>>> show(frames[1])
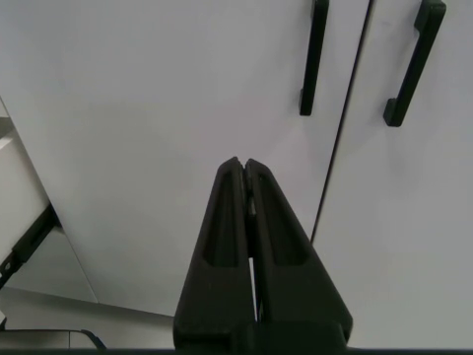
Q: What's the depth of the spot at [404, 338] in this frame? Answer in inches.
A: I'd say 24.7 inches.
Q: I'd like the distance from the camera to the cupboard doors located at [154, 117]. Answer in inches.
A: Somewhere near 14.6 inches.
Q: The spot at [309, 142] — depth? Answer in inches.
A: 14.9 inches from the camera.
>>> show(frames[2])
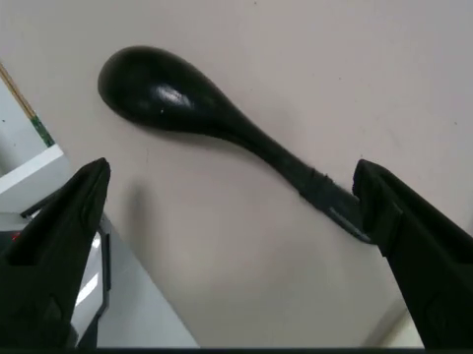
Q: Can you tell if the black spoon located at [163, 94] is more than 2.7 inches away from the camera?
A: yes
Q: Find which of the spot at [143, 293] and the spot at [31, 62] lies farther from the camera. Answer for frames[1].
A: The spot at [143, 293] is the farther one.
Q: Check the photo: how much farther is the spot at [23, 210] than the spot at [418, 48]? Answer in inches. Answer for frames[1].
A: That's about 7.1 inches.
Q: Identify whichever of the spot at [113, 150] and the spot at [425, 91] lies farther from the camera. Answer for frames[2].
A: Farther: the spot at [425, 91]
